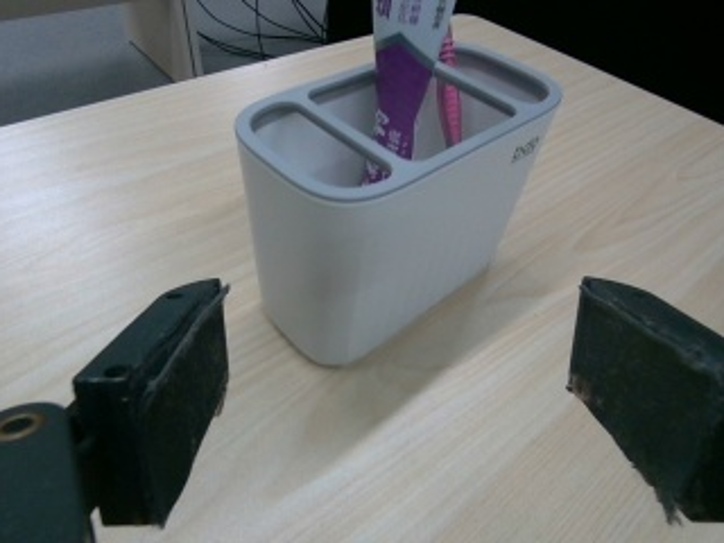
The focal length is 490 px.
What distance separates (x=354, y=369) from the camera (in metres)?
0.250

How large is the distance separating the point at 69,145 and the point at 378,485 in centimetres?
32.8

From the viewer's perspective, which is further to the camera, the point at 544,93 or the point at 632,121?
the point at 632,121

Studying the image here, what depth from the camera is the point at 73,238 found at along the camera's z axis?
29.6 centimetres

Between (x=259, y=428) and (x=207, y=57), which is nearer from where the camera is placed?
(x=259, y=428)

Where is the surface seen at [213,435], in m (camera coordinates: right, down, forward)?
(-0.066, 0.073, 0.219)

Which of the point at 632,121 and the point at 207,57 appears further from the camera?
the point at 207,57

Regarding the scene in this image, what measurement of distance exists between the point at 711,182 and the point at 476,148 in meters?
0.325

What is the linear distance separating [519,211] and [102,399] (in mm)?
331

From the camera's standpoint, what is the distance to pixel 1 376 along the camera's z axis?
0.229 m

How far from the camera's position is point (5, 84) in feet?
5.549

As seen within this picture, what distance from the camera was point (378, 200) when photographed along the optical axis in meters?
0.167

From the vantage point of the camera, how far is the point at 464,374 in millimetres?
254

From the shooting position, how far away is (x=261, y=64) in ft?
1.587

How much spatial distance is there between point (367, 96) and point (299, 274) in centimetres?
9.7

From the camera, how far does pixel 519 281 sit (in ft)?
0.998

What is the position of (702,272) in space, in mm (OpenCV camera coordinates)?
(227, 1, 325)

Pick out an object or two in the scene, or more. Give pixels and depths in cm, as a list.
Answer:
- holder (392, 216): 17.9 cm
- tube (403, 78): 21.3 cm
